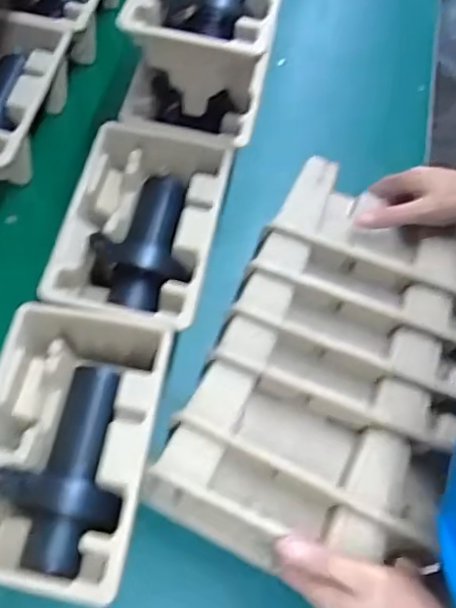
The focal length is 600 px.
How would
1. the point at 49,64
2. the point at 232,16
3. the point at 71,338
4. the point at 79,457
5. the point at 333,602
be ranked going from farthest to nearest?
the point at 49,64
the point at 232,16
the point at 71,338
the point at 79,457
the point at 333,602

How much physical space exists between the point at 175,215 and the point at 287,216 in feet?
0.386

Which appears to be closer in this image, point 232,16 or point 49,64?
point 232,16

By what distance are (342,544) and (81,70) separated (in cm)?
68.0

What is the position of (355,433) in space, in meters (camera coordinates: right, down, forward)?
(0.102, 0.106, 0.515)

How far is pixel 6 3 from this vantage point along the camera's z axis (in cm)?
74.2

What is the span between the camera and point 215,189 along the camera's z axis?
0.619 m

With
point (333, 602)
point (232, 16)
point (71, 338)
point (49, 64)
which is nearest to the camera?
point (333, 602)

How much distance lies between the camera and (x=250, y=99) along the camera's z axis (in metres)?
0.689

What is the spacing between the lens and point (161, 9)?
1.944ft

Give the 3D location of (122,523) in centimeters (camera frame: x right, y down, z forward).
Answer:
(-8.2, 16.7, 45.8)

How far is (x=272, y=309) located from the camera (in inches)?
20.73

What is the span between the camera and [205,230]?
591mm

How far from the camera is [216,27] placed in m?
0.624

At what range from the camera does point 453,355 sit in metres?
0.542

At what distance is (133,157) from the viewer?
0.635 metres

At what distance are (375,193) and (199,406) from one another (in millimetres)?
311

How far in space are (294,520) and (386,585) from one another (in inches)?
2.98

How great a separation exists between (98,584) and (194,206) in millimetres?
353

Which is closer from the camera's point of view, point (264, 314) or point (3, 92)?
point (264, 314)

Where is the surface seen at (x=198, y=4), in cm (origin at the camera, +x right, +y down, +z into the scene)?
(-3.3, -30.6, 60.5)

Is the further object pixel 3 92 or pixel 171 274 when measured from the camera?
pixel 3 92

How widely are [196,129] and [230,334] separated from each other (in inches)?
10.30
